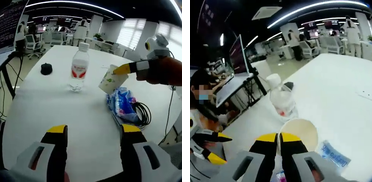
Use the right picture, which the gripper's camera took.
Q: How wide do my fingers need to spread to hold the bottle at x=281, y=97?
Options: 1.3in | 4.1in | 2.3in
A: 2.3in
